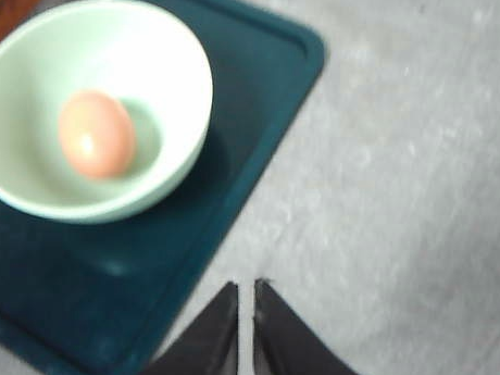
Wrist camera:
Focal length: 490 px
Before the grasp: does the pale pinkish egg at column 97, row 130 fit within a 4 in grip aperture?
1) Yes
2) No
1
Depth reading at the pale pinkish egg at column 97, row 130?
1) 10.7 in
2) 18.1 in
1
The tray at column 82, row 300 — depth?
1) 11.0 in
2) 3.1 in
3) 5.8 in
1
